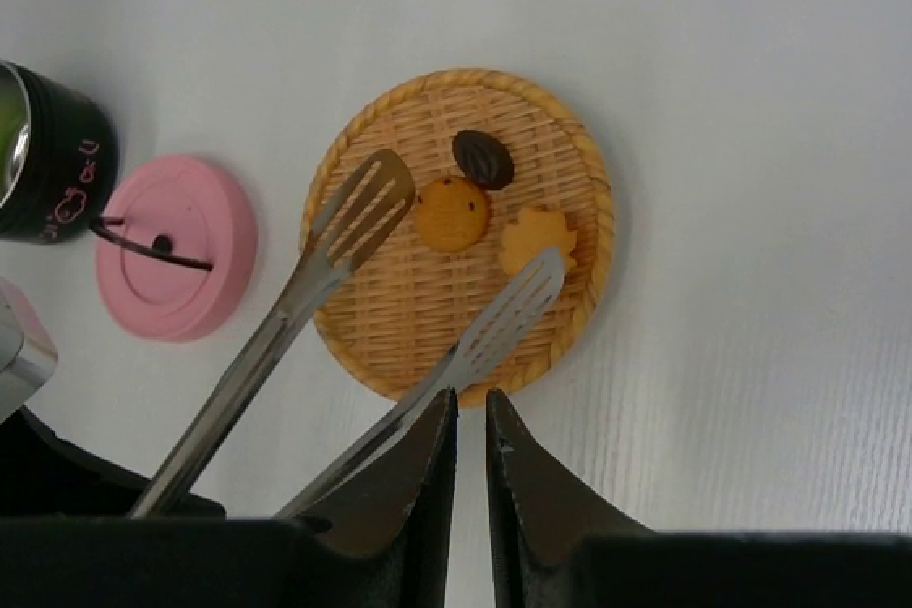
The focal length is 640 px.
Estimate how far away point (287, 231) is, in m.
0.39
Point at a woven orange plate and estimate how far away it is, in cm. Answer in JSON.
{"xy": [405, 307], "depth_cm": 34.6}
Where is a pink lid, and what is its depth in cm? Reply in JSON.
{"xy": [182, 208], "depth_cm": 40.4}
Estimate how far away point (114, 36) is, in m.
0.47
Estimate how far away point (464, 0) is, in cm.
35.9
